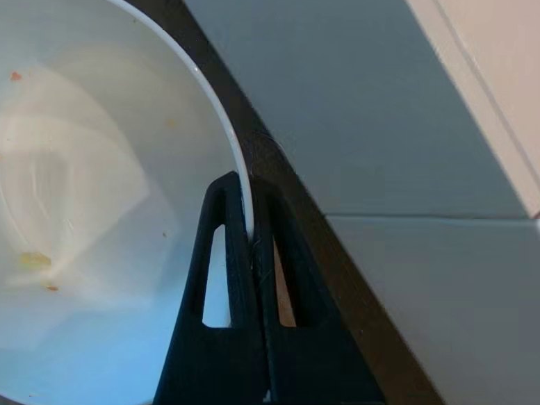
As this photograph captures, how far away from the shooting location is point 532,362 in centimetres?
43.5

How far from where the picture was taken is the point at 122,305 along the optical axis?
0.174 metres

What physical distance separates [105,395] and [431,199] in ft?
1.052

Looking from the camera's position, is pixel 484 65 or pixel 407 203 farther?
pixel 407 203

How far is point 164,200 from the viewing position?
171 millimetres

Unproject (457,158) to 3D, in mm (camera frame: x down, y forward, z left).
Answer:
(-32, 354, -136)

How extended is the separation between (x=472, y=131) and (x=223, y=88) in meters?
0.428

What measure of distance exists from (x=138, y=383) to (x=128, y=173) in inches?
3.04

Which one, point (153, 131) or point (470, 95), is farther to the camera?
point (470, 95)

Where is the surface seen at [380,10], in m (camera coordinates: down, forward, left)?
(-0.133, 0.324, -0.075)

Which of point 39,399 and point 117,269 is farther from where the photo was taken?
point 117,269

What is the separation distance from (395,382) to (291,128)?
0.517 m

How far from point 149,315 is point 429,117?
26.2 cm

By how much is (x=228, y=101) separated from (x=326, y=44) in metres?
0.329

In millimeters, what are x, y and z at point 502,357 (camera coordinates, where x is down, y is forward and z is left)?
(148, 460, -219)

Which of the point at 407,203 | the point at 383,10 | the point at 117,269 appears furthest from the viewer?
the point at 407,203

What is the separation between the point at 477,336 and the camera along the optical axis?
46.9cm

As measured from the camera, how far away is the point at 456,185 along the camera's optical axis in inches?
14.52

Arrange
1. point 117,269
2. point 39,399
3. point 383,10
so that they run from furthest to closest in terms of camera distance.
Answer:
point 383,10 > point 117,269 > point 39,399

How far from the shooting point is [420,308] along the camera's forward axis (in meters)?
0.520

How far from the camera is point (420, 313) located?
0.526 metres

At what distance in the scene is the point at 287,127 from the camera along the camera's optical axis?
0.501 meters

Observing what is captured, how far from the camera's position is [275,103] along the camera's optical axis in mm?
488
